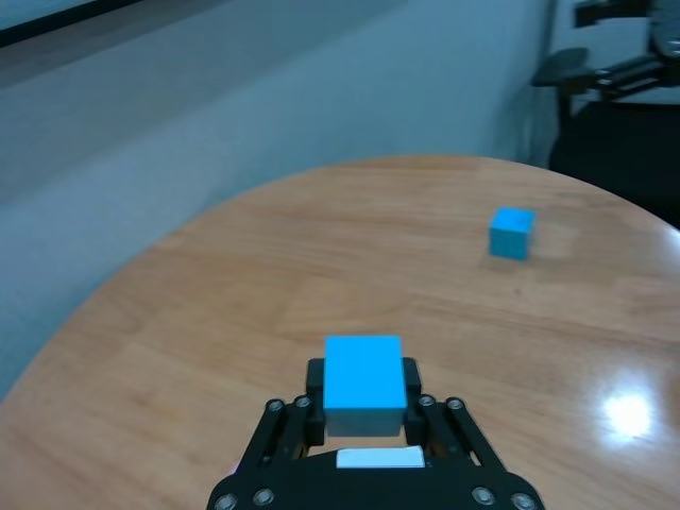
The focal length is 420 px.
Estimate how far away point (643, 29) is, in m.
1.012
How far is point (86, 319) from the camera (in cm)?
43.4
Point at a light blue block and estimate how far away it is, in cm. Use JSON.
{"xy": [364, 387], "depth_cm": 14.9}
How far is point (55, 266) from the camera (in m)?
0.449
